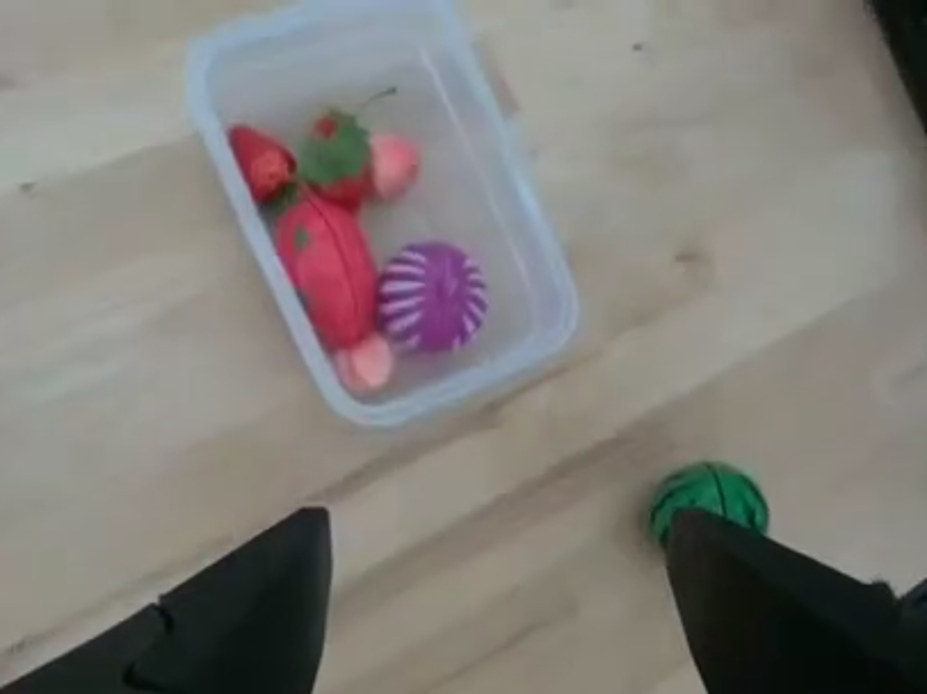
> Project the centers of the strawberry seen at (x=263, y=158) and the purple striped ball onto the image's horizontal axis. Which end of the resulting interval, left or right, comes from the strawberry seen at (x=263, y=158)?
Left.
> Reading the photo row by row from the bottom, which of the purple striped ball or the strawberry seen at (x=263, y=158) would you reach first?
The purple striped ball.
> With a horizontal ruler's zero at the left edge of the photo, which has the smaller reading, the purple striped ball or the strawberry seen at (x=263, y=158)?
The strawberry.
